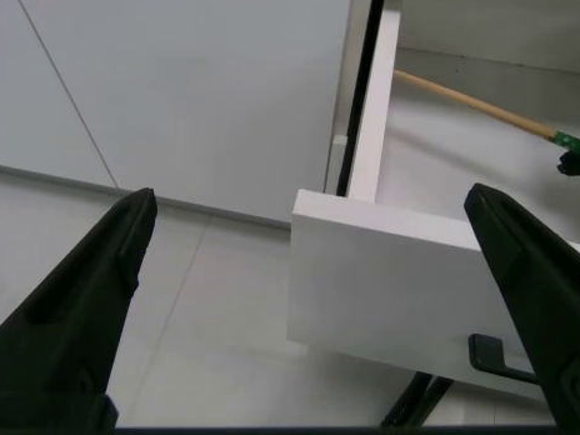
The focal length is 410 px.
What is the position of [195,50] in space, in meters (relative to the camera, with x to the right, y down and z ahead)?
(-0.113, -0.201, 0.489)

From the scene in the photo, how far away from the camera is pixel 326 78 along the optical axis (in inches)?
18.58

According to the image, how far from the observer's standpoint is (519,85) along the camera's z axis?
55.9 cm

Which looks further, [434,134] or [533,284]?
[434,134]

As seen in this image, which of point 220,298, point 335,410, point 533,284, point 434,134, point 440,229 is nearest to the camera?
point 533,284

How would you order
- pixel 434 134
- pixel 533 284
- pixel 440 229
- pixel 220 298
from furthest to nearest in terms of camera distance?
pixel 220 298 > pixel 434 134 > pixel 440 229 > pixel 533 284

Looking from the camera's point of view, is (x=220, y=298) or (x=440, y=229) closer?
(x=440, y=229)

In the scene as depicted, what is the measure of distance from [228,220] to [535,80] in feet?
1.99

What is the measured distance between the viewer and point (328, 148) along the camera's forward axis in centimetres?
55.4

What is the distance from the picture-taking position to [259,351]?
0.72m

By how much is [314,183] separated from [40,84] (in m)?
0.44

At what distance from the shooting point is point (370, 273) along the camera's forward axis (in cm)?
25.0

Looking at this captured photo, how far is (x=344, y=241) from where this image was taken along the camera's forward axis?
0.733 ft

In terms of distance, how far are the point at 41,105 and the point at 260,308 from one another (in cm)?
50.2

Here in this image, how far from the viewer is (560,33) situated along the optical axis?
1.761ft

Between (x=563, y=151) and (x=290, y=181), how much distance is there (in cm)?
35.7

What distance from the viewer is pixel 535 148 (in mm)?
493

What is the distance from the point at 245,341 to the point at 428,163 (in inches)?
17.82

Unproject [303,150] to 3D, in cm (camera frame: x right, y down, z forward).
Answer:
(1.8, -9.4, 57.0)

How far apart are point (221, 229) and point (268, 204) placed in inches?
8.75

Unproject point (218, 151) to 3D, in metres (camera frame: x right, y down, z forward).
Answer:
(-0.108, -0.100, 0.615)

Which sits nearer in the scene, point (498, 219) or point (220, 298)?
point (498, 219)

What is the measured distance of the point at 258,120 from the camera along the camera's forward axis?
0.55 m
